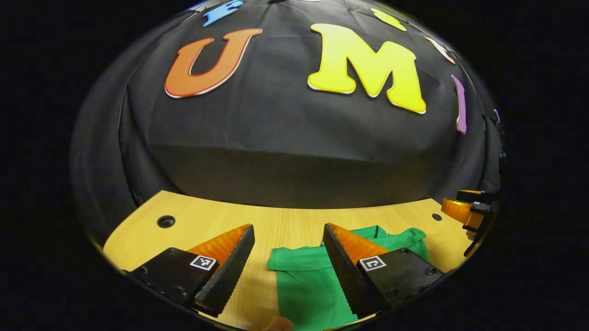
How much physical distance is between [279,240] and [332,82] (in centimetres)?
37.1

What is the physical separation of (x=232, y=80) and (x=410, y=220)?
0.614 m

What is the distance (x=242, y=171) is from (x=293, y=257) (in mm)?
219

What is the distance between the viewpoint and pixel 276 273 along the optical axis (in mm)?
172

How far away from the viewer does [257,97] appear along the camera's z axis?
0.849ft

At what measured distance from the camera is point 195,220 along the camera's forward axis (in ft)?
0.821

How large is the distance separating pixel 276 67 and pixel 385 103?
258 mm

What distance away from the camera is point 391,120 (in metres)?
0.265

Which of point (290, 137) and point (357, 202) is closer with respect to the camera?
point (290, 137)

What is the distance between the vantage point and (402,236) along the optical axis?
22.6 cm

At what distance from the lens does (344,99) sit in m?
0.257

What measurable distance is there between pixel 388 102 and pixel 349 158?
18.5 centimetres

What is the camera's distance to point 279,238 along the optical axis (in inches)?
9.79

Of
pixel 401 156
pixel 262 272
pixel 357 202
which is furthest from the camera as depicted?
pixel 357 202

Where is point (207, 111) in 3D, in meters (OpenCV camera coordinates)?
(-0.187, -0.147, 0.261)

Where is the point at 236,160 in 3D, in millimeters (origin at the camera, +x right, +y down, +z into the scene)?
(-119, -23, 294)

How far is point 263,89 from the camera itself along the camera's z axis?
25.5 centimetres

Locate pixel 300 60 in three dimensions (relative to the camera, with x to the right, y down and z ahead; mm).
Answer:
(17, -273, 236)

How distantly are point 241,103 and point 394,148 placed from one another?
359 millimetres

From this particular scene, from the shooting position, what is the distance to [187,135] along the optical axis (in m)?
0.270

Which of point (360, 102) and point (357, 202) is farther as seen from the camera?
point (357, 202)

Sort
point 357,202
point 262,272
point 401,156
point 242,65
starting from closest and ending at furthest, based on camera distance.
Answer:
point 262,272, point 242,65, point 401,156, point 357,202

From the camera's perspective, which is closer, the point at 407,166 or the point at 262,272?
the point at 262,272
